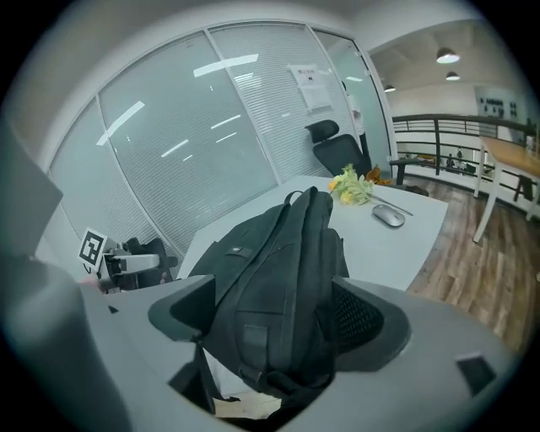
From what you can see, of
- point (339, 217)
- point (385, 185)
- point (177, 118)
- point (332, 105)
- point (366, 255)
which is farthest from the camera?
point (332, 105)

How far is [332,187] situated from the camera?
50.2cm

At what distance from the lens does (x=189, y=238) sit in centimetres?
97.6

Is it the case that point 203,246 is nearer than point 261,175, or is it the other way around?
point 203,246

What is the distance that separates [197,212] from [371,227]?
107.5cm

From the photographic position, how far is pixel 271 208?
1.419 ft

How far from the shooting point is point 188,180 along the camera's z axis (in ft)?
2.75

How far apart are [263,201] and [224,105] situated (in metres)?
0.78

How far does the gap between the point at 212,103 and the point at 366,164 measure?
133.8 cm

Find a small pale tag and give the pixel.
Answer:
(234, 251)

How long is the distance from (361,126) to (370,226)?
1.75m

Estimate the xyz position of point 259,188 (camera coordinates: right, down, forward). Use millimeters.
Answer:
(-96, -217, 1034)

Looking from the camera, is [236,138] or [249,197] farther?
[249,197]

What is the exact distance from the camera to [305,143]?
3.396ft

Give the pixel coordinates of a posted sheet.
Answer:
[314, 83]

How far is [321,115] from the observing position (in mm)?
985

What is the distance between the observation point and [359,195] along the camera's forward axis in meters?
0.42

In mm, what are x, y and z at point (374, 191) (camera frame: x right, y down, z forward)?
(415, -92, 428)

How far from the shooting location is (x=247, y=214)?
0.80 meters
